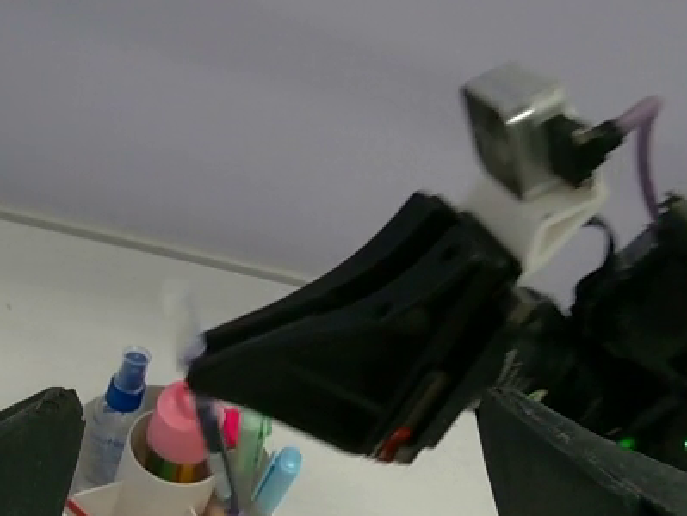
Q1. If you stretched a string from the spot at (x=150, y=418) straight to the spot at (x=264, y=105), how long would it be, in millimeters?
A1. 424 millimeters

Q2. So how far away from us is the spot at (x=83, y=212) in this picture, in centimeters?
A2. 76 centimeters

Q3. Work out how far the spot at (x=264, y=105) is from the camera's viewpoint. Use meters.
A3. 0.73 meters

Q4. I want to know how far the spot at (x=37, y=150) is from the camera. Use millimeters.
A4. 712 millimeters

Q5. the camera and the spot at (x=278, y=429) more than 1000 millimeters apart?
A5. no

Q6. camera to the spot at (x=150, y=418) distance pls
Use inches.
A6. 16 inches

